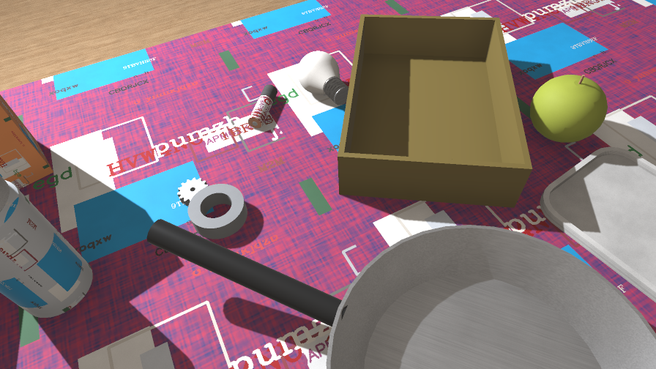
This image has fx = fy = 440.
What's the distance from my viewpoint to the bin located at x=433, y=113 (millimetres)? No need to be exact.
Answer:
536
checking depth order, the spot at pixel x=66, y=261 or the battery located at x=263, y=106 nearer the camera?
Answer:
spot at pixel x=66, y=261
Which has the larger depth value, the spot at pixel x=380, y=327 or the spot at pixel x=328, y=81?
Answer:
spot at pixel x=328, y=81
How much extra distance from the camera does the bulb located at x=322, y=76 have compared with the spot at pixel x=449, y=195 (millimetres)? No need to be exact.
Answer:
89
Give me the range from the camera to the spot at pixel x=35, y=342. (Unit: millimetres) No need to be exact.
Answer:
377
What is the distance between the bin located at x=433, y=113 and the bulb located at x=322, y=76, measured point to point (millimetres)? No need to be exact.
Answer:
143
